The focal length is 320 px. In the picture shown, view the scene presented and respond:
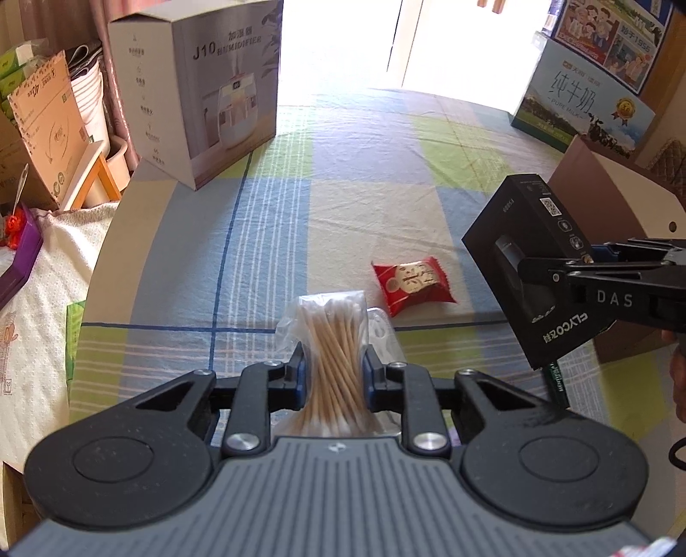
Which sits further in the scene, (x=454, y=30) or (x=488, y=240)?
(x=454, y=30)

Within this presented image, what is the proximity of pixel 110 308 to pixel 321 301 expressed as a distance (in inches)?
8.06

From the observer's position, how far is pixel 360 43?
1.29 m

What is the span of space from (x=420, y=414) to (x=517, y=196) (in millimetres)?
186

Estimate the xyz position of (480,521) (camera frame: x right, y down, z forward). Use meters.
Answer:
(0.024, 0.041, 0.036)

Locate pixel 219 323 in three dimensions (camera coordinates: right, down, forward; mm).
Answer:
(-92, 39, 236)

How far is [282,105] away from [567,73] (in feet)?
1.67

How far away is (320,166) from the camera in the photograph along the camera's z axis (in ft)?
1.16

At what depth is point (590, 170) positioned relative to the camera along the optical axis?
0.889 ft

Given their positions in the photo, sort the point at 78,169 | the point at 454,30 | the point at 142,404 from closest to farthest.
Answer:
the point at 142,404 → the point at 78,169 → the point at 454,30

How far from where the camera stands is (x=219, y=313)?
0.790ft

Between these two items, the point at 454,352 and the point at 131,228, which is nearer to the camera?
the point at 454,352

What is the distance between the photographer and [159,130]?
0.26 metres

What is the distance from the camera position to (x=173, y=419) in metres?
0.06

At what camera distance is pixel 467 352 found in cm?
25.0

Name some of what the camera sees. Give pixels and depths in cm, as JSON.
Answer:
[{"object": "table", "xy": [386, 180], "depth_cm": 35.4}]

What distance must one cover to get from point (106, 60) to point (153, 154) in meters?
1.19

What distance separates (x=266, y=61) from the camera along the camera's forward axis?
275mm
